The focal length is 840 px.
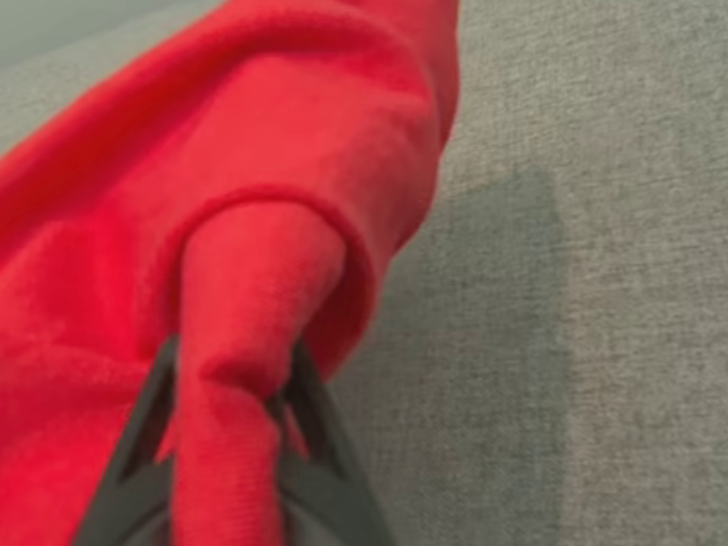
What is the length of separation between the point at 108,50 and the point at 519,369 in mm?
215

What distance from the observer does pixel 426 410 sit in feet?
0.558

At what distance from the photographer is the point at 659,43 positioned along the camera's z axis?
207 mm

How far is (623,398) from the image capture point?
15.9 centimetres

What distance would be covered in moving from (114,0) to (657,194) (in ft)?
1.752

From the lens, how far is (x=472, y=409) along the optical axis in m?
0.167

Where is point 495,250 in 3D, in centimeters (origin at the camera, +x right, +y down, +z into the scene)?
(2.7, -0.5, 18.6)

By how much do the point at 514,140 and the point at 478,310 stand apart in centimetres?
4.7

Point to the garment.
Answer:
(67,390)

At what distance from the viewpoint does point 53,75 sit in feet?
1.023

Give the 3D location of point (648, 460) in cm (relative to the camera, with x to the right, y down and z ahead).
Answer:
(4.7, 3.2, 15.2)

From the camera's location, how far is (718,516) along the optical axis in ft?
0.472

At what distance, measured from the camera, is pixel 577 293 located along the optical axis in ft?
0.570

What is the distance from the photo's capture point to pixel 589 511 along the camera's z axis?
5.91 inches
